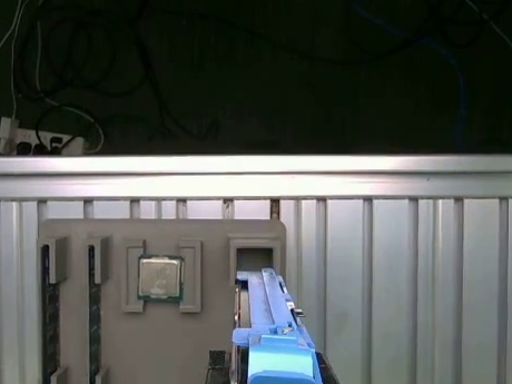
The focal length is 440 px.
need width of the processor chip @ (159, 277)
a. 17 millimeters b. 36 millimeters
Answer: b.
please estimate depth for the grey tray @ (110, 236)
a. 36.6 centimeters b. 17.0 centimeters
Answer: a.
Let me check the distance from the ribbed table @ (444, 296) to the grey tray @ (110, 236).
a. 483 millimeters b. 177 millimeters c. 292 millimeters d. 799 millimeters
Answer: c.
